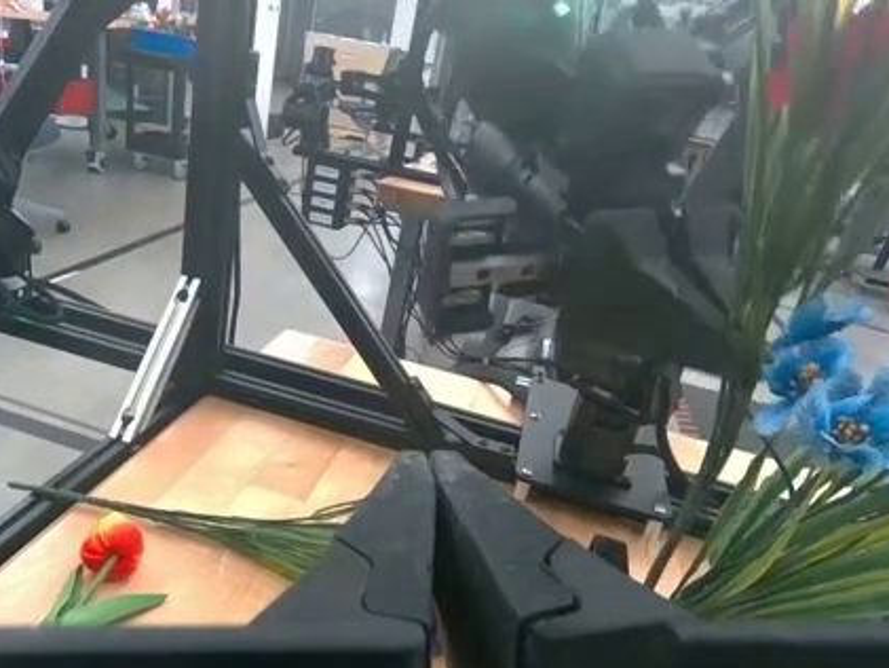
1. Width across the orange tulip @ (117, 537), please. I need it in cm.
3.4 centimetres
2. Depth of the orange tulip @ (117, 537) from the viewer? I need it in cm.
40.6 centimetres
